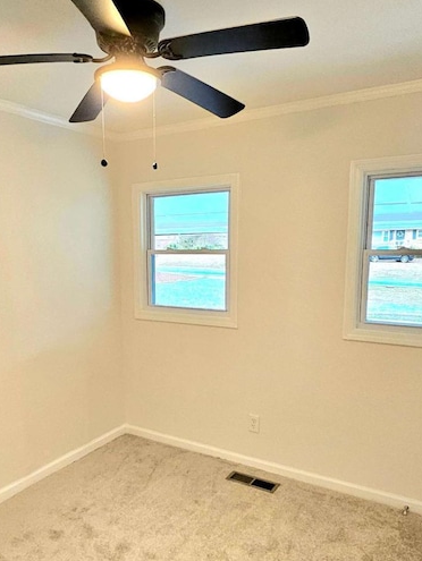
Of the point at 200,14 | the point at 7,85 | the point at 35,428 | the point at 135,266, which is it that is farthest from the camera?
the point at 135,266

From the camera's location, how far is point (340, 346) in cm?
292

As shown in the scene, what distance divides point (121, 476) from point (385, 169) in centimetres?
258

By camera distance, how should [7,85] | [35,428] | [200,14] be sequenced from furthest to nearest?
[35,428], [7,85], [200,14]

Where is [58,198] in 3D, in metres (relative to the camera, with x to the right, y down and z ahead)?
(-1.06, -0.55, 3.09)

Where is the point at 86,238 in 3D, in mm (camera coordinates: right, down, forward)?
(-938, -302, 3347)

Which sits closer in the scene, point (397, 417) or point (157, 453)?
point (397, 417)

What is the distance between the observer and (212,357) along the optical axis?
3360 mm

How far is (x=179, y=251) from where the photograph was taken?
139 inches

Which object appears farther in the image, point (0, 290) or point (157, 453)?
point (157, 453)

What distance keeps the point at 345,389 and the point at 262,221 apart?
1.22 metres

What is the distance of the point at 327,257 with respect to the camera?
2930mm

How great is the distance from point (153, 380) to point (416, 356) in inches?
76.0

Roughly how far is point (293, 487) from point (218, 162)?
228 cm

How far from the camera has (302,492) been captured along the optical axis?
2908 millimetres

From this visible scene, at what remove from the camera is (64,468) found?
10.1ft

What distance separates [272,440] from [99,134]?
2596mm

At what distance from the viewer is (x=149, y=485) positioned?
2900 mm

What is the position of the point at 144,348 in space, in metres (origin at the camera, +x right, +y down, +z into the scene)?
(-0.55, 0.57, 3.65)

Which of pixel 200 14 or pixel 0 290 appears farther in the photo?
pixel 0 290

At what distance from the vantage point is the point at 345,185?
9.39 ft

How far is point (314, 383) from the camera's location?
9.85ft

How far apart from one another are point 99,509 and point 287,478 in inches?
51.9
